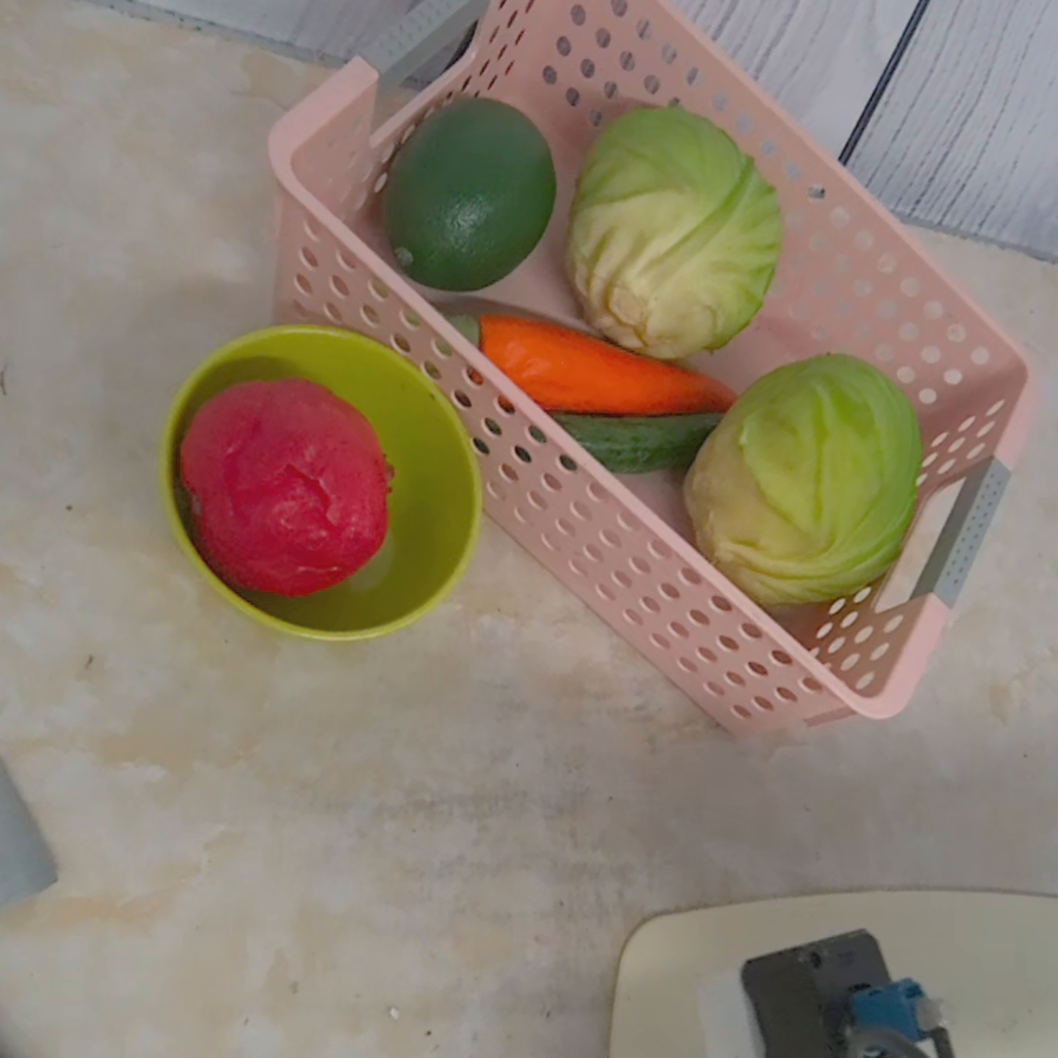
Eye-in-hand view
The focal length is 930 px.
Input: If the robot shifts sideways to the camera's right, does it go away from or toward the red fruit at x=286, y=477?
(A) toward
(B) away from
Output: B
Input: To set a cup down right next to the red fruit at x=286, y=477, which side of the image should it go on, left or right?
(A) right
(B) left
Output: B
